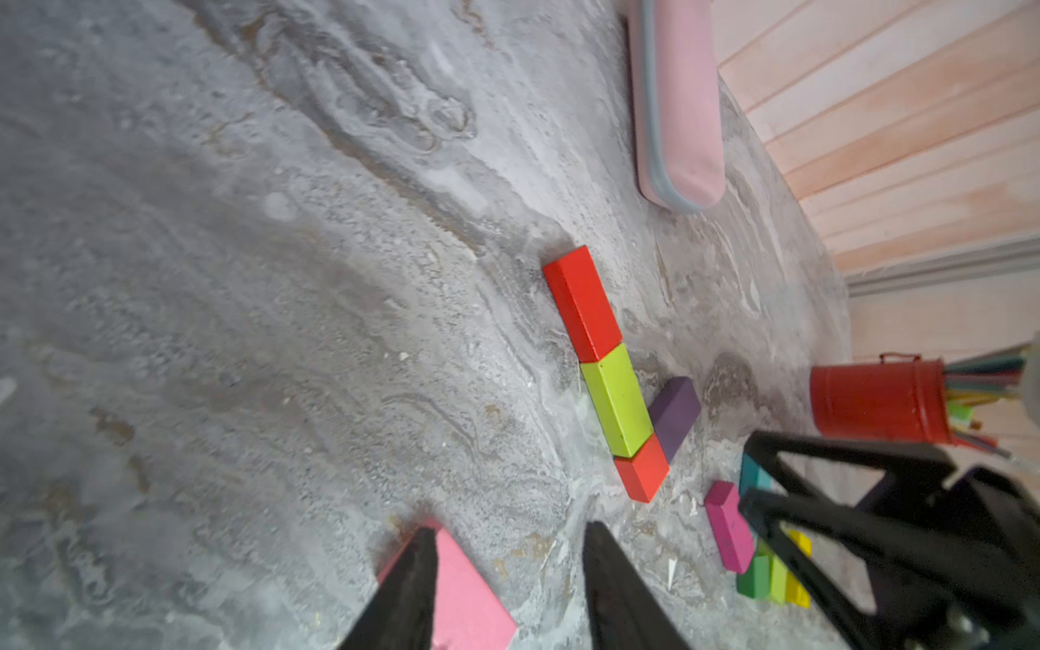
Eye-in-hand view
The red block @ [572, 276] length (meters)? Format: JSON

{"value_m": 0.059}

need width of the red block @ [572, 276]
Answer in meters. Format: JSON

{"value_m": 0.030}

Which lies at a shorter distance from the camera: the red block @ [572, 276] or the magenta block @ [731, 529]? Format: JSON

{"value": "red block"}

